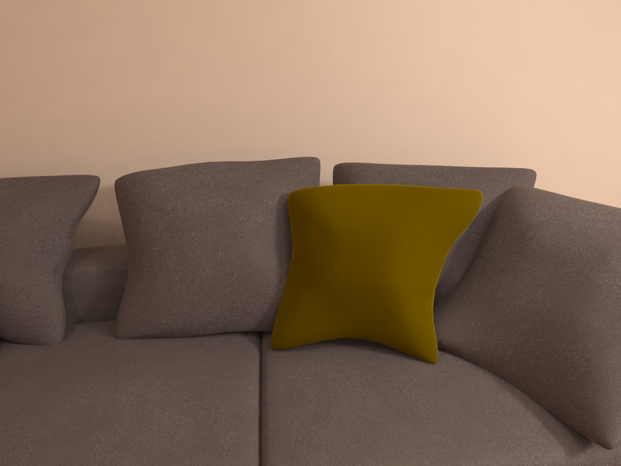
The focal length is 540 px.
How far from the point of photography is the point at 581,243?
147 centimetres

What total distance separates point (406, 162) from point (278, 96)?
0.66m

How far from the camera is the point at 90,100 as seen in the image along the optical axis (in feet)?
7.54

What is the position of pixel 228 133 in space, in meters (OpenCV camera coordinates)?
(-0.37, -0.44, 2.39)

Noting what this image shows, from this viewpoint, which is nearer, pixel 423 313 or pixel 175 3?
pixel 423 313

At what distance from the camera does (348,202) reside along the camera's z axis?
175cm

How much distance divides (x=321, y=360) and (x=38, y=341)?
40.2 inches

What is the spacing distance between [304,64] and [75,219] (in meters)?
1.14

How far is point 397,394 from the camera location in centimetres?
148

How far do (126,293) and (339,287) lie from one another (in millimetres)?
801

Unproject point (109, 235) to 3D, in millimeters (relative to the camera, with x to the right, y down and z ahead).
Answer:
(-931, 10, 2490)

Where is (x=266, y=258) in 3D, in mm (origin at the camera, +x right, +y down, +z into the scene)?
(-150, 88, 1829)

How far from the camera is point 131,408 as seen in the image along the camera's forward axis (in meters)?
1.48

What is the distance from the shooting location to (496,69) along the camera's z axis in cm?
240

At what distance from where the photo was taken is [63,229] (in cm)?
200

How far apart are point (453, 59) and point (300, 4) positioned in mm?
709

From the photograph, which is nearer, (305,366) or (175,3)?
(305,366)

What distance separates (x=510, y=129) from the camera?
250 centimetres

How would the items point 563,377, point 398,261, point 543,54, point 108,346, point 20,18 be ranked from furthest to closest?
1. point 543,54
2. point 20,18
3. point 108,346
4. point 398,261
5. point 563,377

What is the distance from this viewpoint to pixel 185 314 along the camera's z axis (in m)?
1.84

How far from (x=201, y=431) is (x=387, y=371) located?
55cm

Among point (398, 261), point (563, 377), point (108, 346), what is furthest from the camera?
point (108, 346)

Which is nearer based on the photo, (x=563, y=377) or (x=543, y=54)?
(x=563, y=377)
